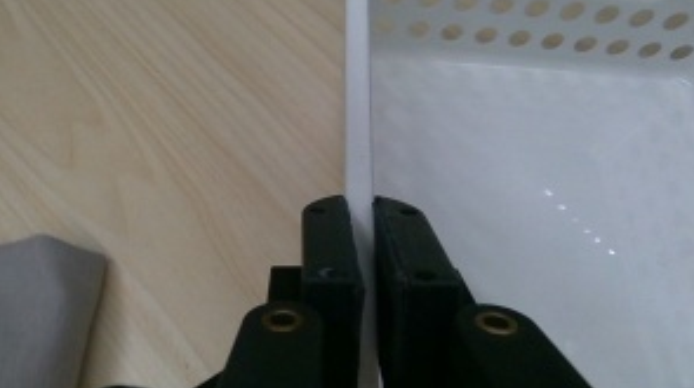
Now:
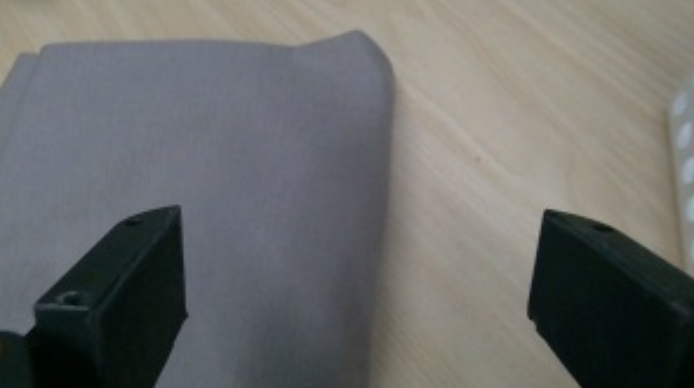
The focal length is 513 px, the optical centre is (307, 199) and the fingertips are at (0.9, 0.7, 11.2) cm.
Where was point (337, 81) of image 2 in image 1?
[12, 304]
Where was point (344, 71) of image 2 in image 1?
[23, 290]
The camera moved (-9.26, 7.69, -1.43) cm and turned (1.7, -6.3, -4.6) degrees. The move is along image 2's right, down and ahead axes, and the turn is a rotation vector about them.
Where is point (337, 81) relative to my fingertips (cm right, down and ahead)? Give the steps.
Same point in image 1: (12, 304)
Lens distortion: small
Without the rotation = (12, 304) rotated by (-1.7, 6.3, 4.6) degrees = (74, 293)
Disparity in x = 74 − 337 = -263 px
Pixels from centre = 74 − 307 = -233 px
Depth = (focal length × move right − pixels from centre × move ahead) / disparity = (513 × (-9.26) − (-233) × (-1.43)) / (-263) = (-4750.38 − 333.19) / (-263) = -5083.57 / (-263) = 19.3 cm
Right of the camera = (x − centre x) × depth / focal length = (337 − 307) × 19.3 / 513 = 1.1 cm
Down from the camera = (y − centre y) × depth / focal length = (81 − 199) × 19.3 / 513 = -4.4 cm
Offset = (right, down, depth) − fingertips = (1.1, -4.4, 19.3) − (0.9, 0.7, 11.2) = (0.2, -5.1, 8.1) cm
If I closed now, would that point be between the fingertips? no
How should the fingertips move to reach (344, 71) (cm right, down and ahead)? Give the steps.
Same point in image 1: (23, 290)
Lens distortion: small
Without the rotation = (23, 290) rotated by (-1.7, 6.3, 4.6) degrees = (85, 281)
Disparity in x = 85 − 344 = -259 px
Pixels from centre = 85 − 307 = -222 px
Depth = (focal length × move right − pixels from centre × move ahead) / disparity = (513 × (-9.26) − (-222) × (-1.43)) / (-259) = (-4750.38 − 317.46) / (-259) = -5067.84 / (-259) = 19.6 cm
Right of the camera = (x − centre x) × depth / focal length = (344 − 307) × 19.6 / 513 = 1.4 cm
Down from the camera = (y − centre y) × depth / focal length = (71 − 199) × 19.6 / 513 = -4.9 cm
Offset = (right, down, depth) − fingertips = (1.4, -4.9, 19.6) − (0.9, 0.7, 11.2) = (0.5, -5.6, 8.4) cm
If I closed now, would that point be between the fingertips? no
